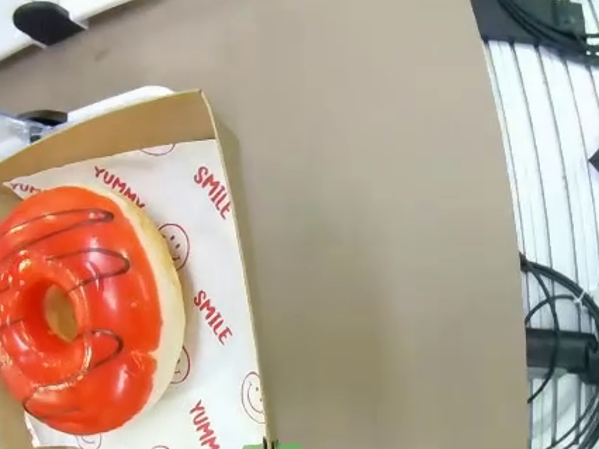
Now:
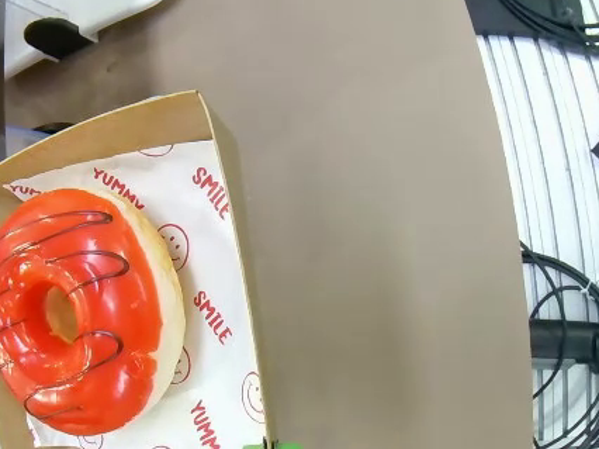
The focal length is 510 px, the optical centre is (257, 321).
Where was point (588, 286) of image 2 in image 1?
[581, 296]
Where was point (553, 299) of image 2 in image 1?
[546, 307]
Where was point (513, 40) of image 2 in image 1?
[514, 46]
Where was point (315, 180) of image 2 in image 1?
[311, 180]
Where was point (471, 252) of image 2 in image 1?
[469, 259]
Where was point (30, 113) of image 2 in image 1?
[18, 100]
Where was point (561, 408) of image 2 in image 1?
[550, 418]
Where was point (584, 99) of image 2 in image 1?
[582, 108]
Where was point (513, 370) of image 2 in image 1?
[508, 380]
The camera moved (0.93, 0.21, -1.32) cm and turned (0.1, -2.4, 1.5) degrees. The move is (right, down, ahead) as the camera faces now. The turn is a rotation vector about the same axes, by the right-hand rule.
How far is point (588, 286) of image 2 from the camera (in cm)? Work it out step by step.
Same point in image 1: (581, 296)
Lens distortion: too large to triangulate
Depth ~ 45.1 cm
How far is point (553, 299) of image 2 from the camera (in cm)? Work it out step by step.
Same point in image 1: (546, 307)
Lens distortion: too large to triangulate
Depth ~ 47.9 cm
